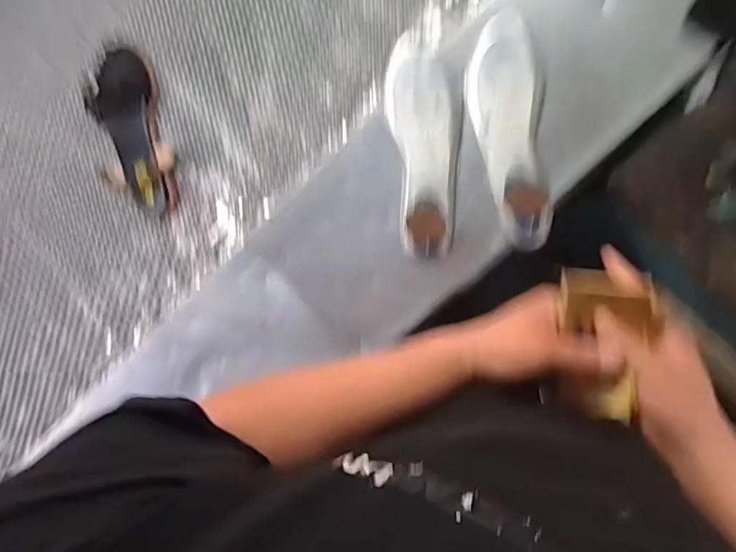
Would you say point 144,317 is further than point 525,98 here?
Yes

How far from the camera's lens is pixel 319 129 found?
2.283 ft

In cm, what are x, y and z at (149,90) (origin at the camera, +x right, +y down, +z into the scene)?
(-30.3, -25.8, 72.5)

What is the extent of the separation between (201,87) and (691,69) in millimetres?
628

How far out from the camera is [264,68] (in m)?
0.707

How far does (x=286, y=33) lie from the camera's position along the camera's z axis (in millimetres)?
700

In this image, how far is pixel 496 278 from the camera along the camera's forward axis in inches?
25.16

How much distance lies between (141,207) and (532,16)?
578mm

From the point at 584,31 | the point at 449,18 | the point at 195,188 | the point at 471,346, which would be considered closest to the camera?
the point at 471,346

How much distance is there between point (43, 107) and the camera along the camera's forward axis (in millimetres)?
785

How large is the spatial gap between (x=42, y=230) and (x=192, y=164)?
273 millimetres

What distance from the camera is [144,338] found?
763 mm

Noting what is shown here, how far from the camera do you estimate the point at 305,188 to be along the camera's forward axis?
69.2 centimetres

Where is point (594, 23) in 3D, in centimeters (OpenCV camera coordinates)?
(26.8, -29.8, 58.9)

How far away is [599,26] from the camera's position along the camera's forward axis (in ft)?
1.931

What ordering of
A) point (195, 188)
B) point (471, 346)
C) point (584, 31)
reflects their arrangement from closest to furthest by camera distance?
point (471, 346), point (584, 31), point (195, 188)

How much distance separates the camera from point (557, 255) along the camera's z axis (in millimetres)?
645

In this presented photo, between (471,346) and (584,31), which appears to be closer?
(471,346)

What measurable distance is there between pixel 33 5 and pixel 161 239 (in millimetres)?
398

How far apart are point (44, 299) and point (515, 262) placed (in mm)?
710

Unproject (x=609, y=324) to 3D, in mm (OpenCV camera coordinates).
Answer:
(196, 40, 399)

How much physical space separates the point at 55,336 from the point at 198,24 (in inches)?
20.24

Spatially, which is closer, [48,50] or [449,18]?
[449,18]
